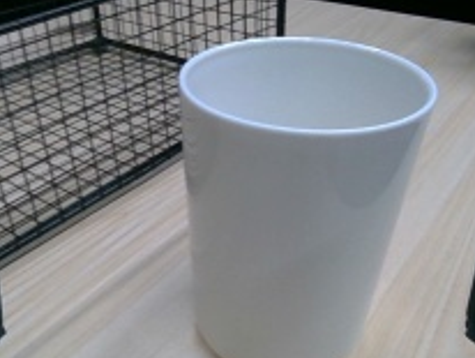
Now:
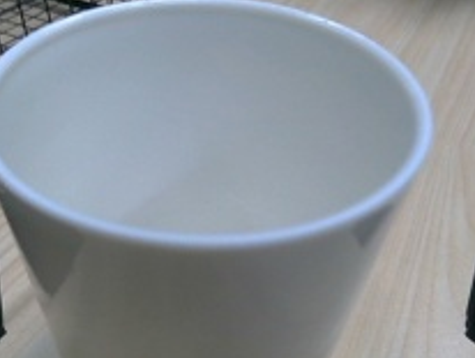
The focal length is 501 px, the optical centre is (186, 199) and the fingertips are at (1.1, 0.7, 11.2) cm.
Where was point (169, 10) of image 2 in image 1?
[257, 48]
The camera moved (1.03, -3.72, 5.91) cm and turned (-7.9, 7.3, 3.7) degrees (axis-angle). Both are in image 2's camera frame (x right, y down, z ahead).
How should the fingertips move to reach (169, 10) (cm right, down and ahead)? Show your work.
Same point in image 1: (257, 48)
Lens distortion: small
Corrected for the turn = (257, 48) rotated by (7.9, -7.3, -3.7) degrees = (182, -32)
Disparity in y = -32 − 10 = -42 px
Pixels from centre = -32 − 199 = -231 px
Depth = (focal length × move down − pixels from centre × move ahead) / disparity = (501 × (-3.72) − (-231) × 5.91) / (-42) = (-1863.72 − (-1365.21)) / (-42) = -498.51 / (-42) = 11.9 cm
Right of the camera = (x − centre x) × depth / focal length = (169 − 186) × 11.9 / 501 = -0.4 cm
Down from the camera = (y − centre y) × depth / focal length = (10 − 199) × 11.9 / 501 = -4.5 cm
From the fingertips = (right, down, depth) − fingertips = (-0.4, -4.5, 11.9) − (1.1, 0.7, 11.2) = (-1.5, -5.2, 0.7) cm
Between the fingers? no
